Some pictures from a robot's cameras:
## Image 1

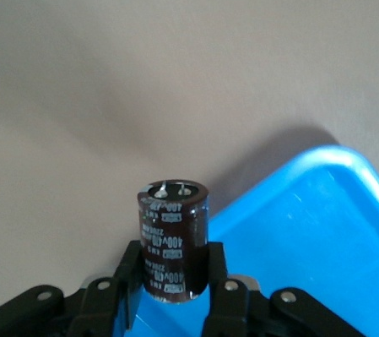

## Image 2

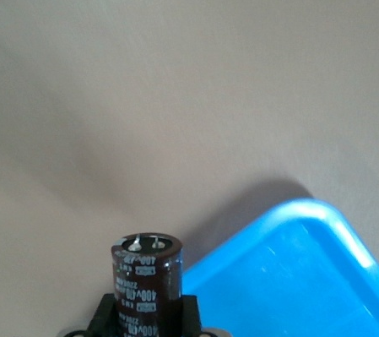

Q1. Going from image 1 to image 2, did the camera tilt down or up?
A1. up

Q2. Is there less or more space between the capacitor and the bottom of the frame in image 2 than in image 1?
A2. less

